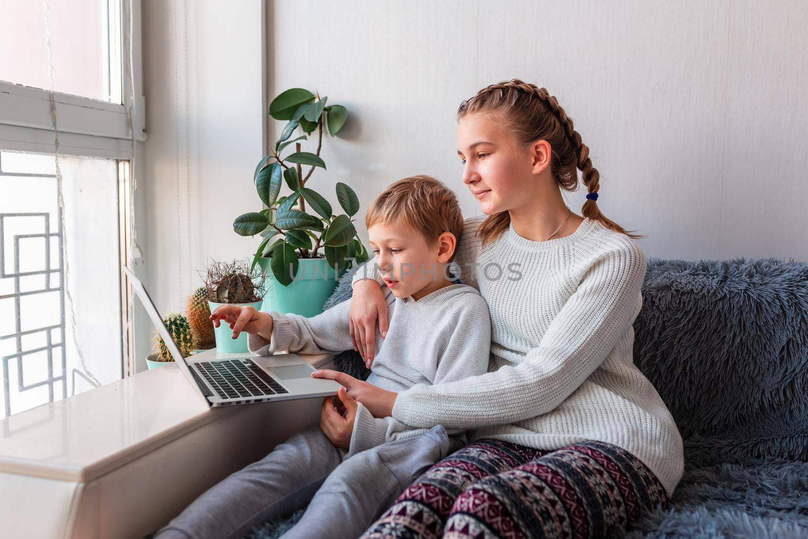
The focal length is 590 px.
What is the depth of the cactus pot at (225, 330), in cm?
144.1
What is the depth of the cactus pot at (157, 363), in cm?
165.3
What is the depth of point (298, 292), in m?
1.552
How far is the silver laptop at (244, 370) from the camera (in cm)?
106.8
